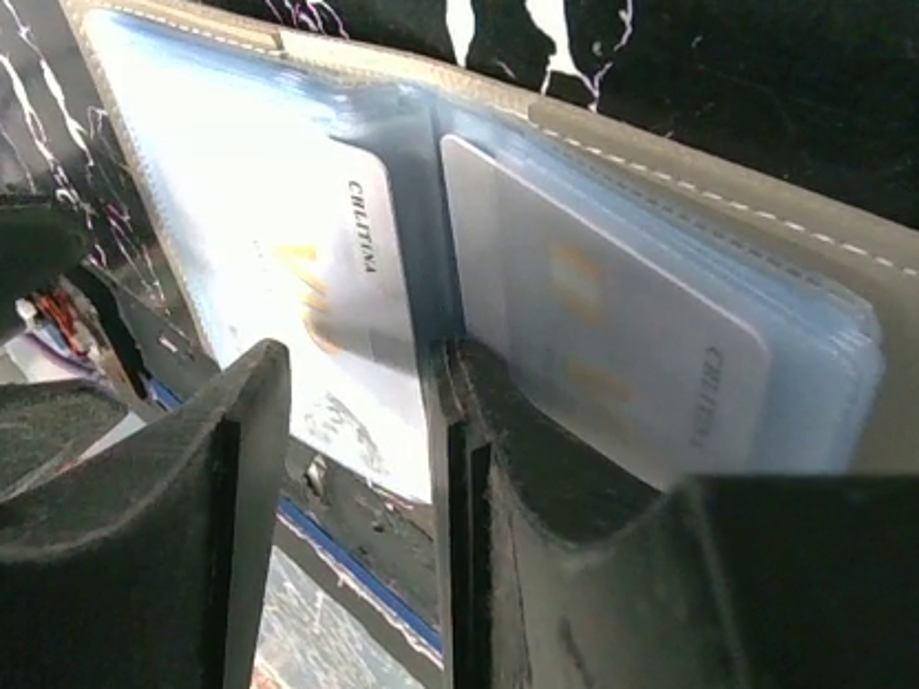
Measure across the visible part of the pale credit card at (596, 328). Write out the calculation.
Actual size ~ 4.7 cm
Edge pixels: (454, 234), (754, 433)
Apparent size = sqrt((754 - 454)**2 + (433 - 234)**2) = 360 px
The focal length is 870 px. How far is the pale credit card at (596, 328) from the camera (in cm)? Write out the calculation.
Distance from the camera = focal length * actual size / apparent size = 870 * 4.7 / 360 = 11.4 cm
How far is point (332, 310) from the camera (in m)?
0.148
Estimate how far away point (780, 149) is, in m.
0.087
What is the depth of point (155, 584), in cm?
6.4
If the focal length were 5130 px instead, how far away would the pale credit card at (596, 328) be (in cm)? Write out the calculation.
Distance from the camera = focal length * actual size / apparent size = 5130 * 4.7 / 360 = 67.0 cm
